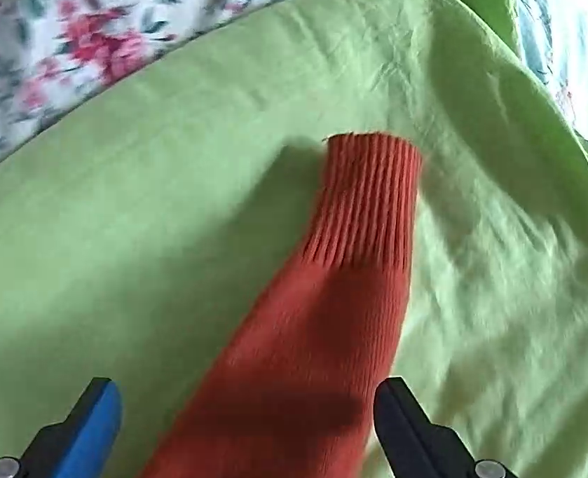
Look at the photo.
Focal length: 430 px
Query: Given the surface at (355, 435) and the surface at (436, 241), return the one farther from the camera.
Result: The surface at (436, 241)
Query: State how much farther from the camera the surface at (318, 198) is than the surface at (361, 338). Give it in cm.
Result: 3.4 cm
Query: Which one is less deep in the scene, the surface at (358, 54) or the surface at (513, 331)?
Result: The surface at (513, 331)
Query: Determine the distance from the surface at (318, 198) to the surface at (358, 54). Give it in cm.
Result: 7.7 cm
